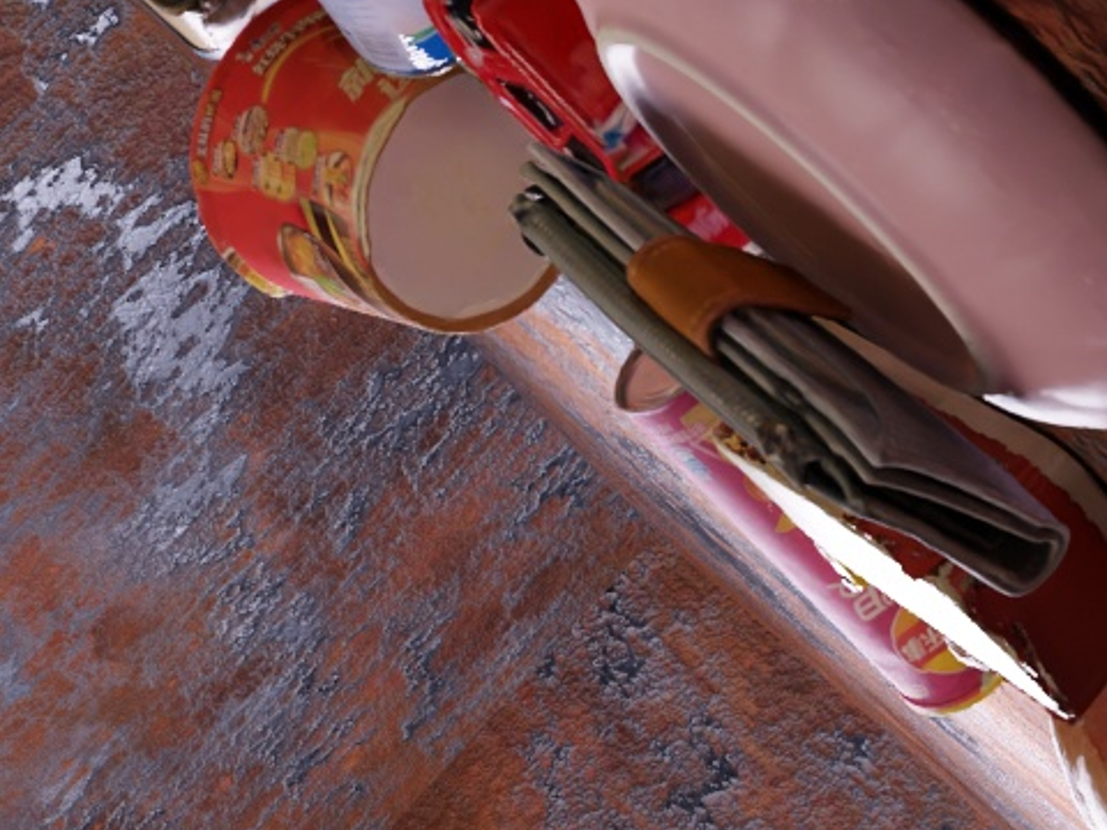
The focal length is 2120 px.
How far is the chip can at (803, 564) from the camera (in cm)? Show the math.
Opposite edges: (615, 380), (970, 707)
Real size across the line of sight ~ 21.0 cm
Apparent size = sqrt((970 - 615)**2 + (707 - 380)**2) = 483 px
Depth = focal length * real size / apparent size = 2120 * 21.0 / 483 = 92.2 cm
